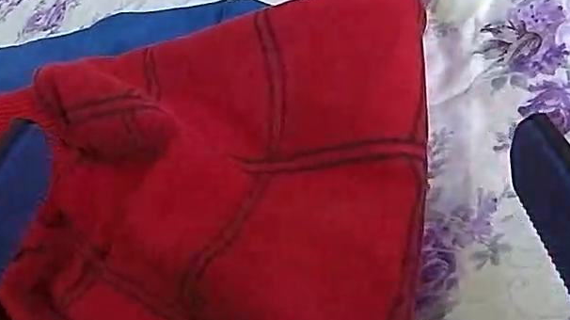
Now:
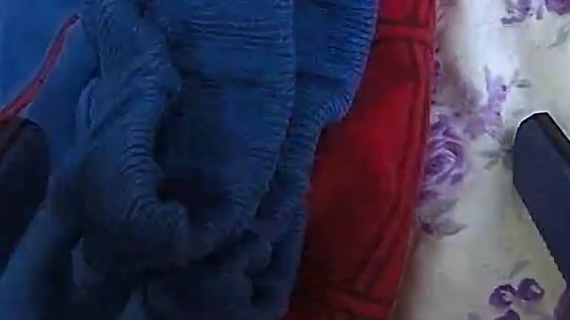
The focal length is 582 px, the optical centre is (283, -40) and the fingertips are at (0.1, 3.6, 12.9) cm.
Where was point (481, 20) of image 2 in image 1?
[475, 151]
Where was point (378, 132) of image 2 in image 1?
[381, 235]
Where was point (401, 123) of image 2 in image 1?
[402, 230]
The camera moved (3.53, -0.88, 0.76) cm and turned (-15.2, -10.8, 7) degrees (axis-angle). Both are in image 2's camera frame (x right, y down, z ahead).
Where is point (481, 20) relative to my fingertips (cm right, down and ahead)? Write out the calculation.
Same point in image 1: (475, 151)
Lens distortion: too large to triangulate
Depth ~ 12.8 cm
Right of the camera ~ 4.5 cm
Down from the camera ~ 1.4 cm
From the fingertips = (right, down, depth) - fingertips = (4.5, 1.4, 12.8) - (0.1, 3.6, 12.9) = (4.4, -2.2, -0.1) cm
Between the fingers? no
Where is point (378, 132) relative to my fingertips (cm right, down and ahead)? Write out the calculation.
Same point in image 1: (381, 235)
Lens distortion: too large to triangulate
Depth ~ 11.3 cm
Right of the camera ~ 1.9 cm
Down from the camera ~ 3.5 cm
From the fingertips = (right, down, depth) - fingertips = (1.9, 3.5, 11.3) - (0.1, 3.6, 12.9) = (1.8, -0.1, -1.6) cm
Between the fingers? yes
